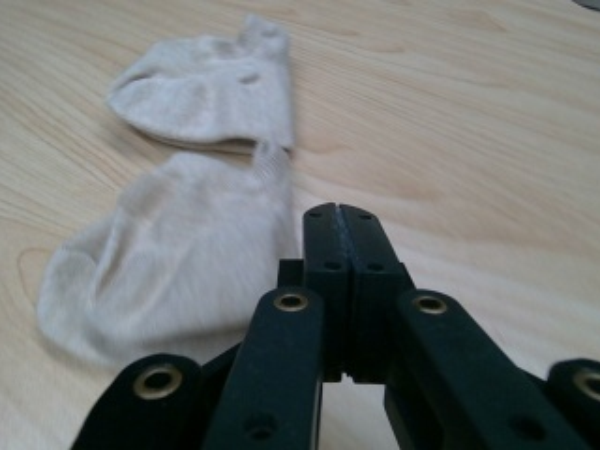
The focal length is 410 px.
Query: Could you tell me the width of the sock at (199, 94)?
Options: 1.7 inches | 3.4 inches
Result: 3.4 inches
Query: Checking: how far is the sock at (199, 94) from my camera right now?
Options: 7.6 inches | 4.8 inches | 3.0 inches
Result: 7.6 inches
